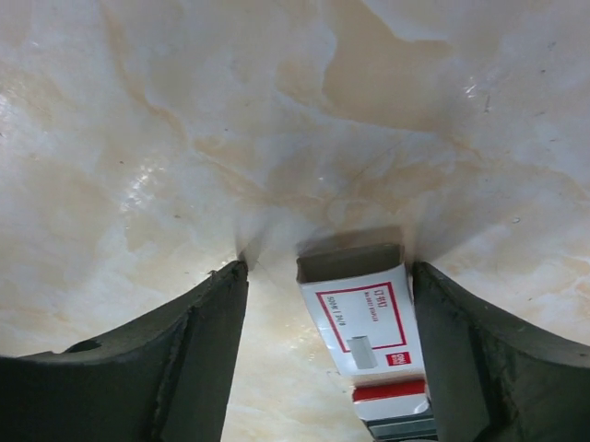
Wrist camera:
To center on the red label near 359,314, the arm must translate right.
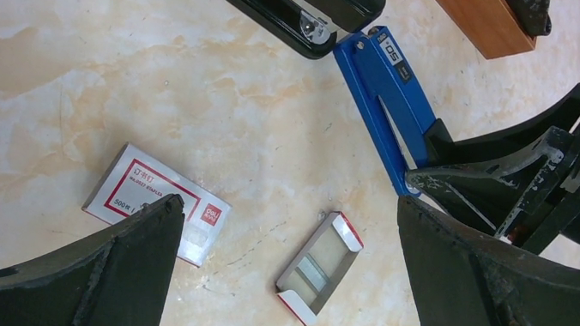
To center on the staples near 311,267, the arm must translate right.
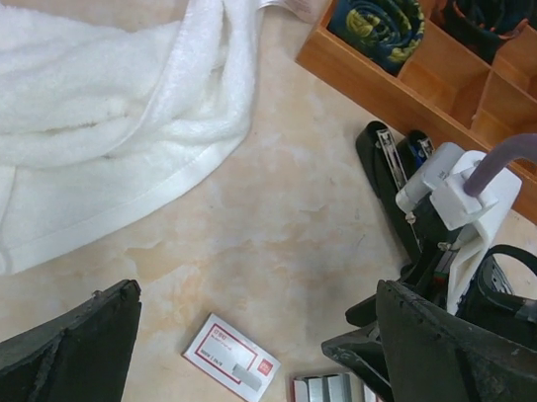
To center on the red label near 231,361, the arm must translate left.
